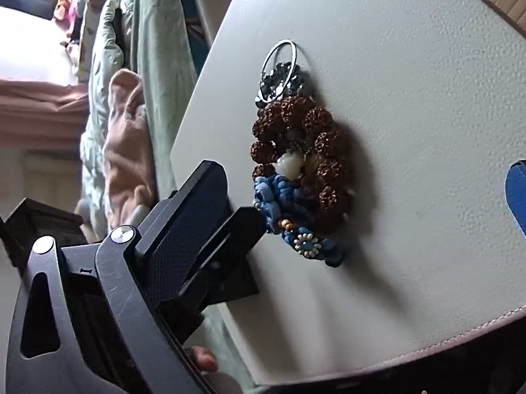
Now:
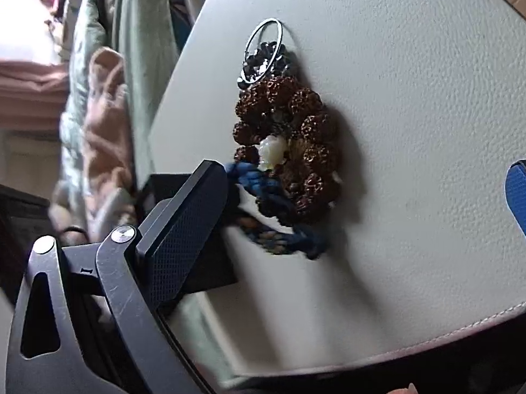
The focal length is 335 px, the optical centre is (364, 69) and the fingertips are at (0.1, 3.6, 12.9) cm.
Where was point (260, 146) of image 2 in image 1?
[277, 164]
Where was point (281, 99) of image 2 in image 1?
[295, 118]
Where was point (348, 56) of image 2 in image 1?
[358, 74]
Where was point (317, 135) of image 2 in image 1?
[330, 150]
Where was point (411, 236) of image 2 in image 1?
[420, 243]
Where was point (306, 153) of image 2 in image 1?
[320, 167]
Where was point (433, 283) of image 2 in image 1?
[443, 288]
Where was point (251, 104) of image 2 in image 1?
[267, 124]
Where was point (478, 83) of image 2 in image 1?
[479, 97]
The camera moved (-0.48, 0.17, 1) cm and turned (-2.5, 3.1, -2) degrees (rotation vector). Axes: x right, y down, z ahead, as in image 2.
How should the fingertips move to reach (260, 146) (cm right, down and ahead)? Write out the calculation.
Same point in image 1: (277, 164)
Lens distortion: small
With the camera's turn undone = (277, 164) rotated by (2.5, -3.1, 2) degrees = (255, 146)
Parallax in x = 255 - 260 = -5 px, too small to triangulate
Estimated depth ≈ 19.7 cm
Right of the camera ≈ -6.5 cm
Down from the camera ≈ 4.8 cm
From the fingertips = (right, down, depth) - fingertips = (-6.5, 4.8, 19.7) - (0.1, 3.6, 12.9) = (-6.6, 1.2, 6.8) cm
Between the fingers? no
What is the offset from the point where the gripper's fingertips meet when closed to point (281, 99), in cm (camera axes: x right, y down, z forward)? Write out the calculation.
Same point in image 1: (295, 118)
Lens distortion: small
With the camera's turn undone = (295, 118) rotated by (2.5, -3.1, 2) degrees = (275, 101)
Parallax in x = 275 - 281 = -6 px, too small to triangulate
Estimated depth ≈ 19.2 cm
Right of the camera ≈ -4.9 cm
Down from the camera ≈ 1.8 cm
From the fingertips = (right, down, depth) - fingertips = (-4.9, 1.8, 19.2) - (0.1, 3.6, 12.9) = (-5.0, -1.8, 6.3) cm
Between the fingers? no
